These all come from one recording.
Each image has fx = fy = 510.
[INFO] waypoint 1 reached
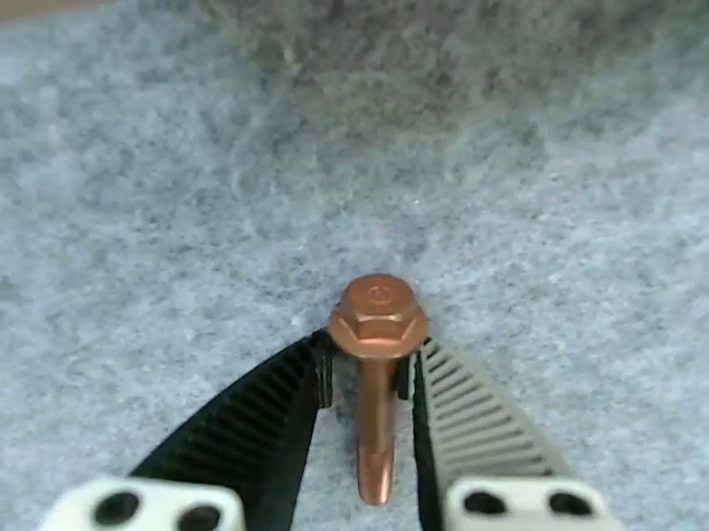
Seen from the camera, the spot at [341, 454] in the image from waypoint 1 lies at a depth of 0.134 metres.
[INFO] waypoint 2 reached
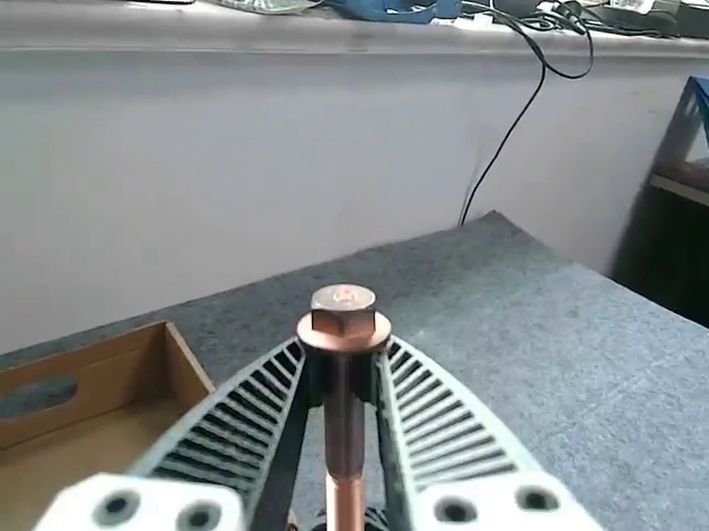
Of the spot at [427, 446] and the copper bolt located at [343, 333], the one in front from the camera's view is the spot at [427, 446].
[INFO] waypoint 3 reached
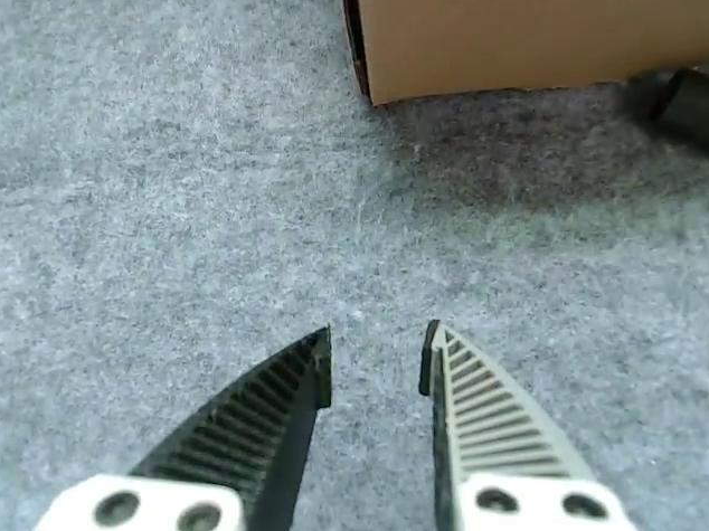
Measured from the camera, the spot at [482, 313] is 0.146 metres away.
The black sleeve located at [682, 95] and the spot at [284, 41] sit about 0.116 metres from each other.
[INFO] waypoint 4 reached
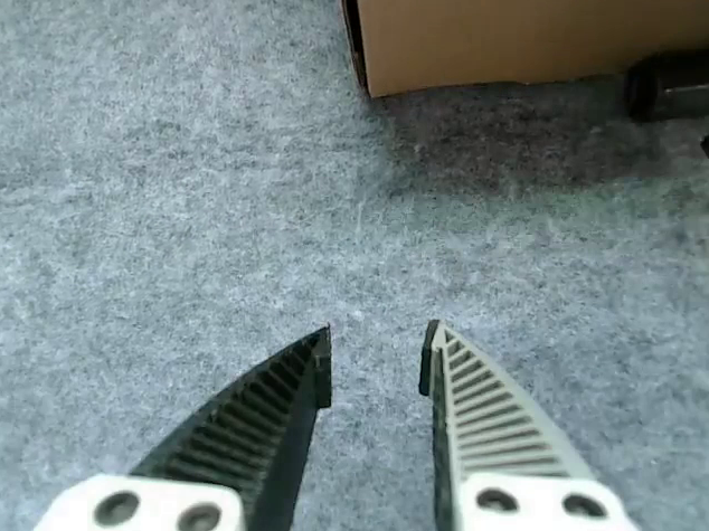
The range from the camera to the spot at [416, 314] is 0.147 metres.
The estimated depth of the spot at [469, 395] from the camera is 0.100 metres.
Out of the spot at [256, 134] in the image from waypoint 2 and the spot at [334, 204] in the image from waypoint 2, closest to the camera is the spot at [256, 134] in the image from waypoint 2.
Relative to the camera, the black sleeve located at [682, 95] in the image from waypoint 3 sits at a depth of 0.138 metres.
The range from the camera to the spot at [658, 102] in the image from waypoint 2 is 0.858 metres.
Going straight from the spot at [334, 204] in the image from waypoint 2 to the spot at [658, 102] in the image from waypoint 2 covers 0.651 metres.
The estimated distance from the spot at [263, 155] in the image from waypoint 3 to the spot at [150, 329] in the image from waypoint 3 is 0.062 metres.
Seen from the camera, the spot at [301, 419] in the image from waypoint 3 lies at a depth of 0.107 metres.
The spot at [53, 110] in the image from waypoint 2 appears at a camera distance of 0.343 metres.
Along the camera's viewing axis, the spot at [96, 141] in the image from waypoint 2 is 0.373 metres out.
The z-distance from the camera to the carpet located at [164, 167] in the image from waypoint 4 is 0.158 metres.
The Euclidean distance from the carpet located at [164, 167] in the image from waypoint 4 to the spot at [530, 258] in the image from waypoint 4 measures 0.114 metres.
